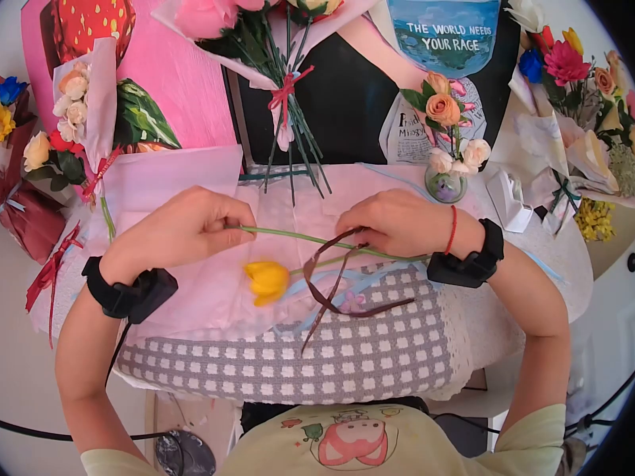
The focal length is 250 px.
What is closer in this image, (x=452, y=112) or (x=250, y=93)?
(x=452, y=112)

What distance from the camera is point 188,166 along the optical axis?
0.325 metres

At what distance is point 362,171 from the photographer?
1.244ft

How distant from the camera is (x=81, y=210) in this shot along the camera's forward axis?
1.193 ft

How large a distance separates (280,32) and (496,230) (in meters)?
0.305

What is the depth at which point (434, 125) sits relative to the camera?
0.266m

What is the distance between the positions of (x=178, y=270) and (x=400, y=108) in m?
0.390

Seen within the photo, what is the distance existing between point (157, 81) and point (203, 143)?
0.422 feet

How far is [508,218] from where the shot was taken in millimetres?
323

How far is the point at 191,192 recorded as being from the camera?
18.5 centimetres

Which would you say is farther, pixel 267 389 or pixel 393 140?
pixel 393 140

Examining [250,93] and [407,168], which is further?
[407,168]

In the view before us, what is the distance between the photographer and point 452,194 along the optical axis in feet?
1.141

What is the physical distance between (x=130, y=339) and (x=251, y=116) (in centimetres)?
36.7

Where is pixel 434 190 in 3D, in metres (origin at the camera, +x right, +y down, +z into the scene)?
(0.192, -0.075, 0.360)

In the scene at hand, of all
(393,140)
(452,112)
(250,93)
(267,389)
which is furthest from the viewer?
(393,140)

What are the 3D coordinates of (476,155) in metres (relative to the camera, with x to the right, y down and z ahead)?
(0.217, -0.108, 0.264)

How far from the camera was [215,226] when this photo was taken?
0.207m

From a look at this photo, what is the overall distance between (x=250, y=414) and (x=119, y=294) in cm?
38.3

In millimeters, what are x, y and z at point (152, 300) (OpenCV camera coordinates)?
(-168, 66, 203)

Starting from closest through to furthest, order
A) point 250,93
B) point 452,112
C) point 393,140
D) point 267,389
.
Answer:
point 267,389, point 452,112, point 250,93, point 393,140

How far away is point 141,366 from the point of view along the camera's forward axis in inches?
8.18

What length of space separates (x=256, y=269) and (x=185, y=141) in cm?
24.5
